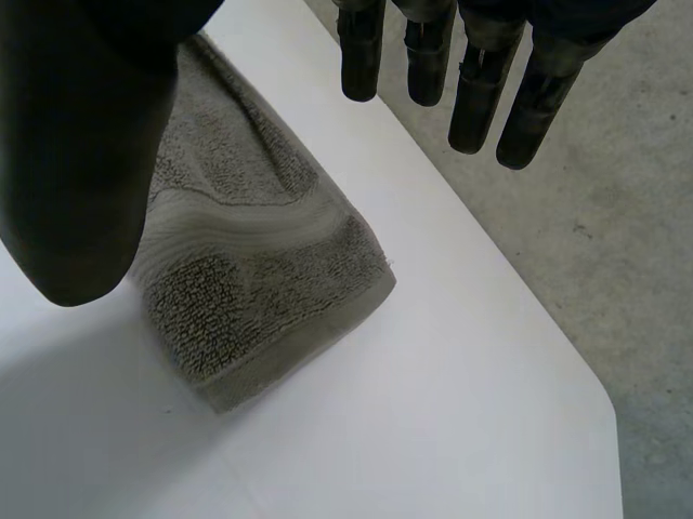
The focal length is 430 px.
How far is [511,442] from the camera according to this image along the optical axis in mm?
365

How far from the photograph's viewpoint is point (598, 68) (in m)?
0.53

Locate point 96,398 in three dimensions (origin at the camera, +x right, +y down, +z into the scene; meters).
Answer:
(-0.100, 0.058, 0.172)

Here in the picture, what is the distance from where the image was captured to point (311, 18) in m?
0.66

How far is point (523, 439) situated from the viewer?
38.3cm

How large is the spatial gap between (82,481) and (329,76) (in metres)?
0.53

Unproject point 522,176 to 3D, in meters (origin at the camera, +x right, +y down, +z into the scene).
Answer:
(0.255, -0.113, 0.603)

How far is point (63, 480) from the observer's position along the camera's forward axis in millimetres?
151

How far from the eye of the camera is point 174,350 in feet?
0.68

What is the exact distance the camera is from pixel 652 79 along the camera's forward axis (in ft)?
1.65

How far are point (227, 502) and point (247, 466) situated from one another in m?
0.02

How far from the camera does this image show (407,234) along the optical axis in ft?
1.50

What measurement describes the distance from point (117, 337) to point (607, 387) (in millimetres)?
674

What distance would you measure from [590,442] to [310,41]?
0.62 meters

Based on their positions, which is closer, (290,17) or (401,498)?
(401,498)

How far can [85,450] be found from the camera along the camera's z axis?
16.0cm

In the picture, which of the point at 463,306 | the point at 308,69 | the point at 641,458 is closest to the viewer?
the point at 463,306

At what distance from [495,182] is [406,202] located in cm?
19.6

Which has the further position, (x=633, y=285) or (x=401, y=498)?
(x=633, y=285)

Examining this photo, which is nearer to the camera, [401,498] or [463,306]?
[401,498]

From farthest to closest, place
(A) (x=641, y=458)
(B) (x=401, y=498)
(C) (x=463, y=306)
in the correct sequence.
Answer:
(A) (x=641, y=458)
(C) (x=463, y=306)
(B) (x=401, y=498)

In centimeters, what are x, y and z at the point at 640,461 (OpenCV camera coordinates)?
(44.4, 30.6, 62.9)

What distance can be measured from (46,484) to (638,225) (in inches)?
25.36
